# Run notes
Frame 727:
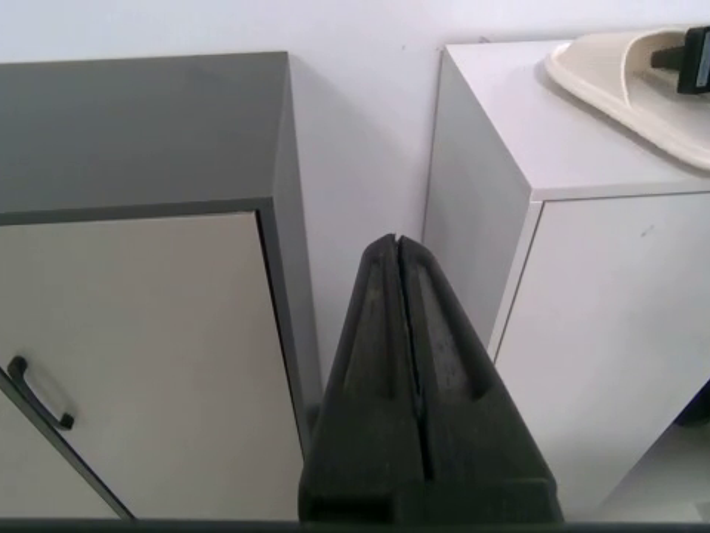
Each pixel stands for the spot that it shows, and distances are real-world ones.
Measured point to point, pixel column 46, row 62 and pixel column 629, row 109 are 21 inches apart.
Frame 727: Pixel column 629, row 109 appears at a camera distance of 14 inches.
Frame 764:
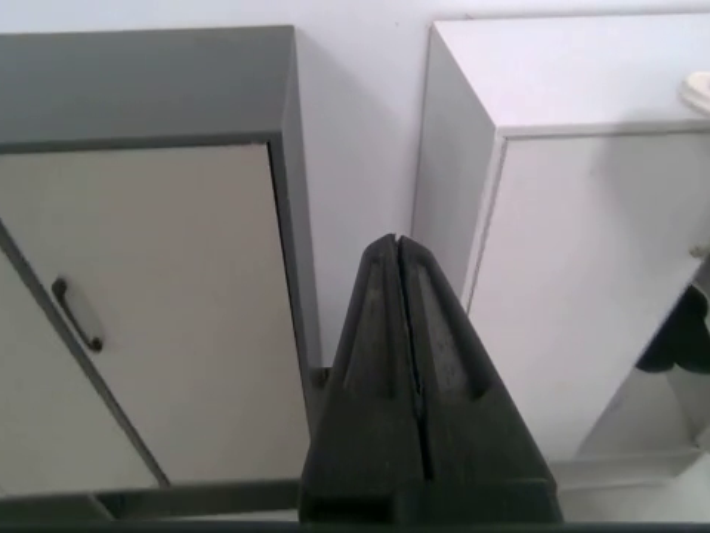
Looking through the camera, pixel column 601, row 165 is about 16 inches away.
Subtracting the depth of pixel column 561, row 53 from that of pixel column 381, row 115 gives 7 inches.
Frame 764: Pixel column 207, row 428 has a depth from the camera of 25 inches.
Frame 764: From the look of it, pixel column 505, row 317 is 20 inches from the camera.
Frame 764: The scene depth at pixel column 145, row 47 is 19 inches.
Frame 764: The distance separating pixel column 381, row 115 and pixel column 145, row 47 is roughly 11 inches.
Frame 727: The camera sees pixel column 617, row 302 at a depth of 14 inches.
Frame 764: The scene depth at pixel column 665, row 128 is 15 inches.
